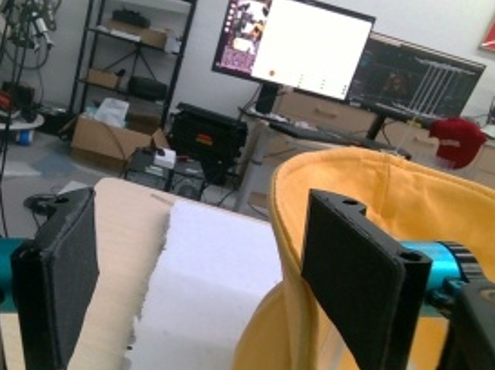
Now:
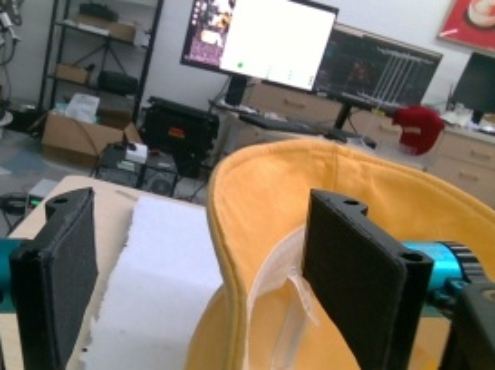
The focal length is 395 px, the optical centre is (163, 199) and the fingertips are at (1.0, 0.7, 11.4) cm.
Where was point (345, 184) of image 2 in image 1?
[396, 194]
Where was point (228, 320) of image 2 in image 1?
[291, 322]
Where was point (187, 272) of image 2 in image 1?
[225, 277]
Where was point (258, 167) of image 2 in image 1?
[311, 174]
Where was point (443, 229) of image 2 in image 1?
out of view
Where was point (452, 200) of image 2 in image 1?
out of view
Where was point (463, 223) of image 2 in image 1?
out of view
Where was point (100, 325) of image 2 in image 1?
[143, 325]
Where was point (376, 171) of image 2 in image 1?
[429, 182]
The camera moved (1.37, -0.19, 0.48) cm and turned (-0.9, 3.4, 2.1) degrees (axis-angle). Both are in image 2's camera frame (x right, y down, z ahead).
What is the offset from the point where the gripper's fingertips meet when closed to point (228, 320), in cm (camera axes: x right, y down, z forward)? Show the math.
Same point in image 1: (291, 322)
Lens distortion: small
Corrected for the turn = (291, 322) rotated by (0.9, -3.4, -2.1) degrees = (269, 309)
Disparity in x = 269 - 228 = 41 px
Pixels from centre = 269 - 163 = 106 px
Depth = (focal length * move right - pixels from centre * move ahead) / disparity = (395 * 1.37 - 106 * 0.48) / 41 = (541.15 - 50.88) / 41 = 490.27 / 41 = 12.0 cm
Right of the camera = (x - centre x) * depth / focal length = (228 - 163) * 12.0 / 395 = 2.0 cm
Down from the camera = (y - centre y) * depth / focal length = (320 - 199) * 12.0 / 395 = 3.7 cm
From the fingertips = (right, down, depth) - fingertips = (2.0, 3.7, 12.0) - (1.0, 0.7, 11.4) = (1.0, 3.0, 0.6) cm
If I closed now, would that point be between the fingertips? no
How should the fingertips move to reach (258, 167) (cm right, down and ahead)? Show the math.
Same point in image 1: (311, 174)
Lens distortion: small
Corrected for the turn = (311, 174) rotated by (0.9, -3.4, -2.1) degrees = (284, 163)
Disparity in x = 284 - 258 = 26 px
Pixels from centre = 284 - 163 = 121 px
Depth = (focal length * move right - pixels from centre * move ahead) / disparity = (395 * 1.37 - 121 * 0.48) / 26 = (541.15 - 58.08) / 26 = 483.07 / 26 = 18.6 cm
Right of the camera = (x - centre x) * depth / focal length = (258 - 163) * 18.6 / 395 = 4.5 cm
Down from the camera = (y - centre y) * depth / focal length = (167 - 199) * 18.6 / 395 = -1.5 cm
From the fingertips = (right, down, depth) - fingertips = (4.5, -1.5, 18.6) - (1.0, 0.7, 11.4) = (3.5, -2.2, 7.2) cm
If I closed now, would that point be between the fingertips? no
